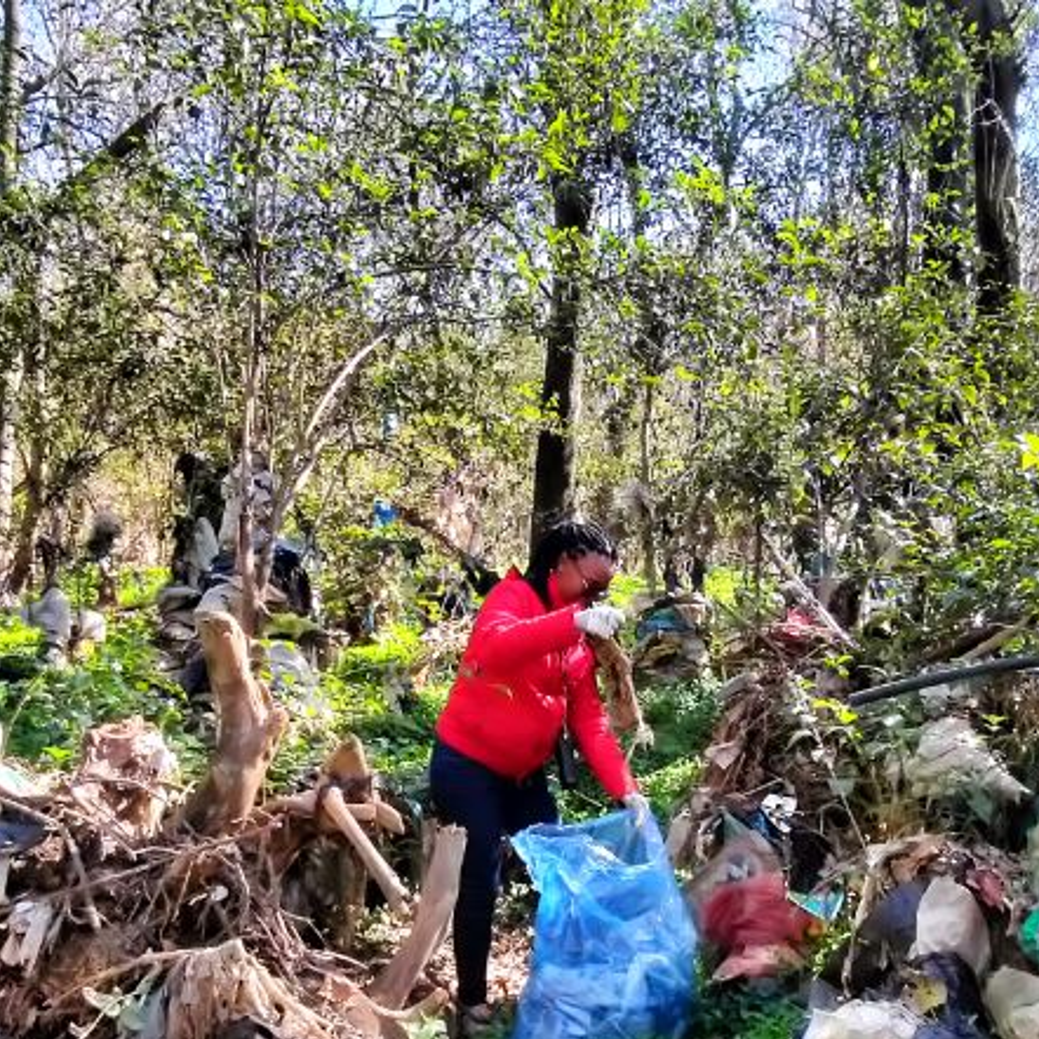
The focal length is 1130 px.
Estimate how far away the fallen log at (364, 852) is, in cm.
345.5
